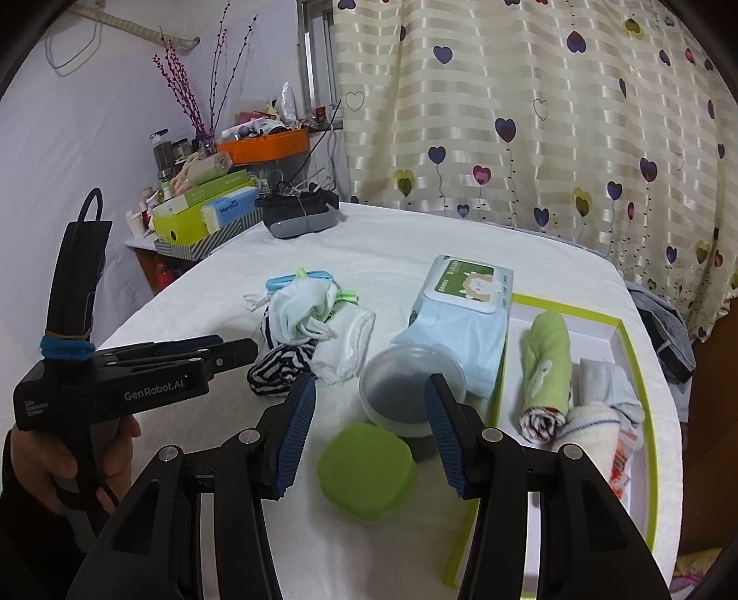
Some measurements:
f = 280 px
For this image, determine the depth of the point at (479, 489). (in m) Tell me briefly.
I'd say 0.063 m.
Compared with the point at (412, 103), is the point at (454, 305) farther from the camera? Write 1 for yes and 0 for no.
0
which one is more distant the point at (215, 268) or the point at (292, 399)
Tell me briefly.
The more distant is the point at (215, 268).
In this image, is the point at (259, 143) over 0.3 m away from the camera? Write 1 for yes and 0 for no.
1
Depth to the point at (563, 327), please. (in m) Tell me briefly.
0.197 m, roughly.
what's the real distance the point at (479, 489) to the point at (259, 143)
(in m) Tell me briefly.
About 0.865 m apart.
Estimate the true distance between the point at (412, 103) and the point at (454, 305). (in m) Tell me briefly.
About 0.585 m apart.
